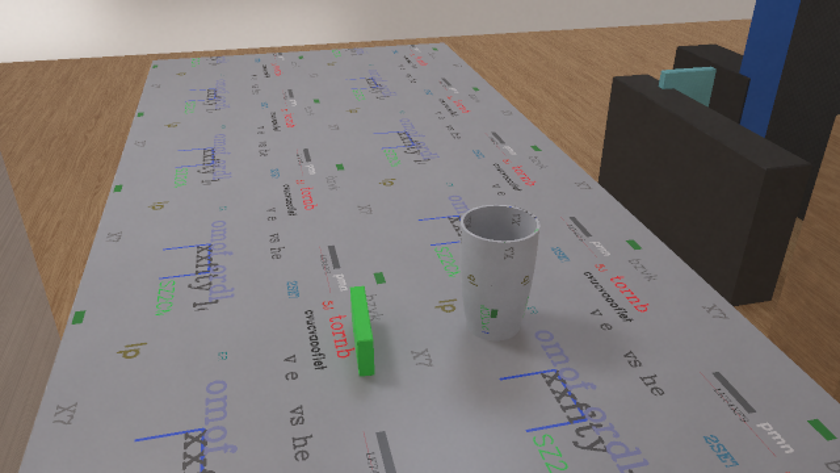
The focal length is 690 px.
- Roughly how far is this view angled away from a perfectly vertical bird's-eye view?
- ~60 deg
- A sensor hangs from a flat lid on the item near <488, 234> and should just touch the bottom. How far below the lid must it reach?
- ~9.0 centimeters
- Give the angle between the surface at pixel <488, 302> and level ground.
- ~84 deg
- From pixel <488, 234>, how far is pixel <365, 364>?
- ~14.0 centimeters
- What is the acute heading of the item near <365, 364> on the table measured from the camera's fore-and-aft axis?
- ~9 deg
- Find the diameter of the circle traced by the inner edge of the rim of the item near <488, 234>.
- ~5.4 centimeters
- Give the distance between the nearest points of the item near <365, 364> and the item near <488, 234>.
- ~7.3 centimeters
